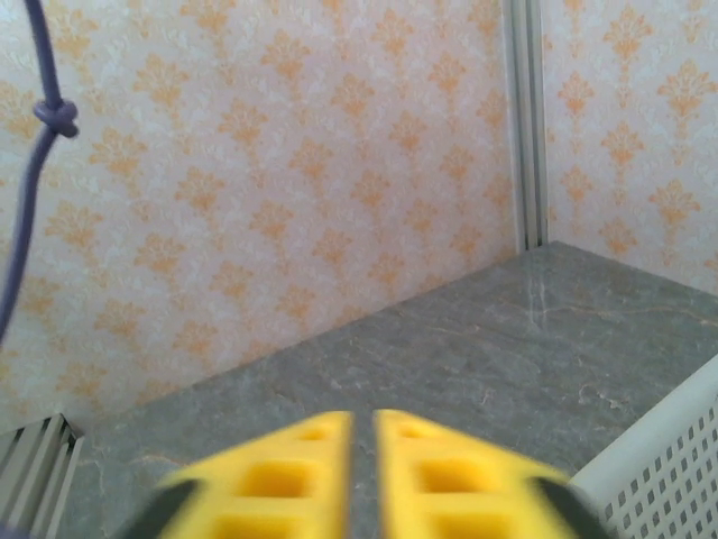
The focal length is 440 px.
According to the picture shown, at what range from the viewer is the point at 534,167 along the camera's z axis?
2.186ft

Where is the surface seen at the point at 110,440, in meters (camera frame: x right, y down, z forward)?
(-0.280, 0.193, 0.480)

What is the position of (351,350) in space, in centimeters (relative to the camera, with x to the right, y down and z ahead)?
(-1.5, 10.5, 54.0)

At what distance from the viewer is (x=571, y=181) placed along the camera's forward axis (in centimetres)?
63.0

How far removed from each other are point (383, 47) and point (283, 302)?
0.358m

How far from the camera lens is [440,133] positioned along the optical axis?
617mm

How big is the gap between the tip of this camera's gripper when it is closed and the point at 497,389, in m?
0.369

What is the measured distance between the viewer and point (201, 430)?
0.464 meters

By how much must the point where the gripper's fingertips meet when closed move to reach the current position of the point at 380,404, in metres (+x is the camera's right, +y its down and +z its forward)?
(0.017, 0.105, 0.349)

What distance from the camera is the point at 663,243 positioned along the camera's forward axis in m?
0.527

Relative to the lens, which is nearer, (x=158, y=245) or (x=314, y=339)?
(x=158, y=245)

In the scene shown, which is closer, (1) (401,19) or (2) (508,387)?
(2) (508,387)

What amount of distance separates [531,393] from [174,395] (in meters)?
0.409

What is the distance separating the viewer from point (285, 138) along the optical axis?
542 millimetres

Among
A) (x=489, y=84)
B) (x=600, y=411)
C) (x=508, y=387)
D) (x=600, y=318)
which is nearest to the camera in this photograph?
(x=600, y=411)

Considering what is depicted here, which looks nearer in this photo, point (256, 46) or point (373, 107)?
point (256, 46)

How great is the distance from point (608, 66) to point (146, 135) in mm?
545

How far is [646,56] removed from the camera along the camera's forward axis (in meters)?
0.476

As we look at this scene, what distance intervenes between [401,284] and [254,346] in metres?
0.235

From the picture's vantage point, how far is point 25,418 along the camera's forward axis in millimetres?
533

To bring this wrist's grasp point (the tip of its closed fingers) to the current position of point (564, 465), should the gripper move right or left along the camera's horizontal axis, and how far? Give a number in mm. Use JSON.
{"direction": "right", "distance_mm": 156}

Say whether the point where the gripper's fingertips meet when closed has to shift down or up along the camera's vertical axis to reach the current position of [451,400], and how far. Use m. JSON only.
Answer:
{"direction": "down", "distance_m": 0.096}

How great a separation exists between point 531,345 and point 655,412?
24.2 centimetres

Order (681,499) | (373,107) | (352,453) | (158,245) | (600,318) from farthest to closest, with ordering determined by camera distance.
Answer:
(373,107)
(158,245)
(600,318)
(681,499)
(352,453)

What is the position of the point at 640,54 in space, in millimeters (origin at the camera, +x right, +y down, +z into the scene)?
(307, -234, 482)

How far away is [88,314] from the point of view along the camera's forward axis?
52.1cm

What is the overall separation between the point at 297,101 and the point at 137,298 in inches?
12.25
